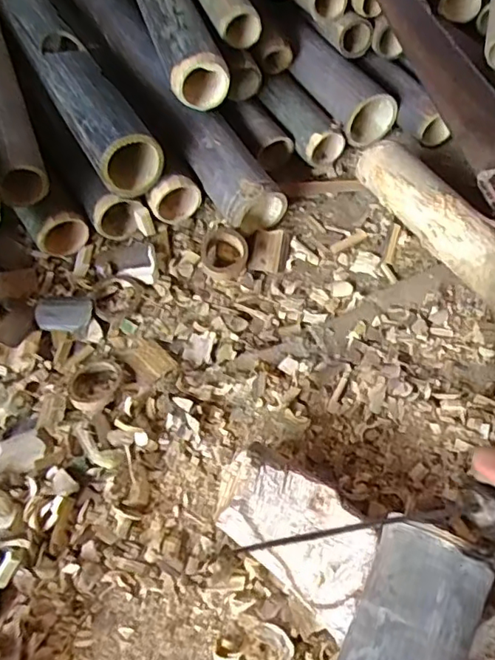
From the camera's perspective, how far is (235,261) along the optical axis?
24.85 inches

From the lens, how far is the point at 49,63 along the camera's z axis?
66.3cm

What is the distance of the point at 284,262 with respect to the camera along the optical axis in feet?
2.071

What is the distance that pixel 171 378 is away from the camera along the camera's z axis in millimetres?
556

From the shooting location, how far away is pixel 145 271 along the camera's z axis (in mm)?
623

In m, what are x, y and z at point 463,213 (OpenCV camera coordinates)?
(0.226, -0.122, 0.562)

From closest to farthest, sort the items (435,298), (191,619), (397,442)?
(191,619) < (397,442) < (435,298)

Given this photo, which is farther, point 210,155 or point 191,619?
point 210,155

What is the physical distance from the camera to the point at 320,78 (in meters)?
0.683

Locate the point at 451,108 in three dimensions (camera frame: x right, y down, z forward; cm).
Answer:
(23.5, -25.7, 61.0)

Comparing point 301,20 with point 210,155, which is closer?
point 210,155

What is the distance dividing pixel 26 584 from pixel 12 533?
0.041 meters

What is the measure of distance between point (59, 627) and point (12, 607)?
4.0cm

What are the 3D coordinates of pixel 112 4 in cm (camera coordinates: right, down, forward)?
(-18.7, -45.2, 73.9)

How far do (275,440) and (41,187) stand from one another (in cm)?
36.5

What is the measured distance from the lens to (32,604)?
457mm

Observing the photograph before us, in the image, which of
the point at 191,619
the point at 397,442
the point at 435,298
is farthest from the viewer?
the point at 435,298

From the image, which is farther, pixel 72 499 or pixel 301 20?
pixel 301 20

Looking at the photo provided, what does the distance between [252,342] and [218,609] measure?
24.0 centimetres

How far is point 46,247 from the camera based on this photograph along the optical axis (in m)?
0.656

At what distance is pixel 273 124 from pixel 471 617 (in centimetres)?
56.0

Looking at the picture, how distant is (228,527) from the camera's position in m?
0.449

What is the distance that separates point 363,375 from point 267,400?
9.7cm
